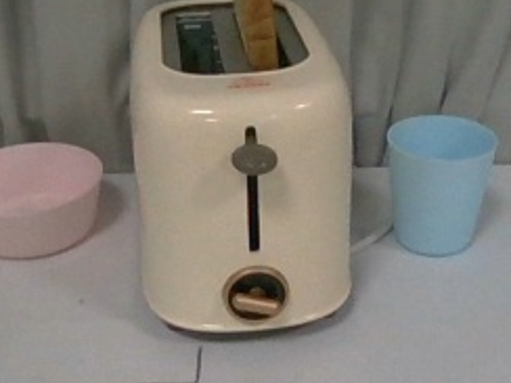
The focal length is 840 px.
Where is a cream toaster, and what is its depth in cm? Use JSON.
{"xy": [241, 151], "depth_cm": 44.1}
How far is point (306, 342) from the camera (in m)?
0.52
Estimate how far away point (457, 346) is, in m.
0.52
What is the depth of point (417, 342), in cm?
52.0
